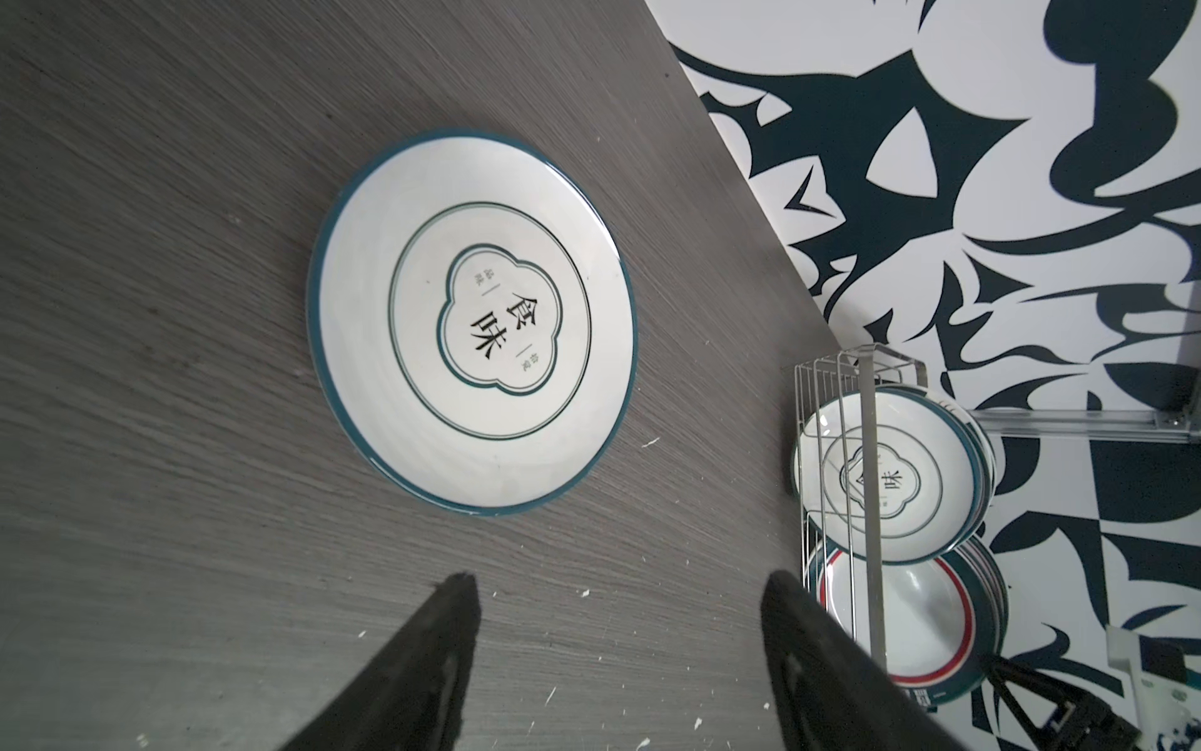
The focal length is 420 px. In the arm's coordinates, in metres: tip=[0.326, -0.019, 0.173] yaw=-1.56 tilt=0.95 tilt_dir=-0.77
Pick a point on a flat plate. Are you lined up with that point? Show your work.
Flat plate: at (470, 320)
Where the gripper would land if lowered vertically: (612, 601)
Error right in the picture: about 0.036 m (as if seen from straight overhead; perspective puts the point's pixel left of the landing spot)
Error up in the picture: about 0.092 m
Picture right, in the arm's axes = (cos(yaw), sin(yaw)) = (cos(-1.56), sin(-1.56)) = (0.011, -1.000)
Picture up, in the arm's axes = (-sin(yaw), cos(yaw)) = (1.000, 0.011)
Move = error right * picture right + error up * picture up = 0.036 * (0.011, -1.000) + 0.092 * (1.000, 0.011) = (0.092, -0.035) m
Goal = tip + move = (0.326, -0.019) + (0.092, -0.035) = (0.418, -0.054) m
Distance to move = sqrt(0.092^2 + (-0.035)^2) = 0.098 m
Lined up (within 0.02 m)? 0.098 >= 0.02, so no
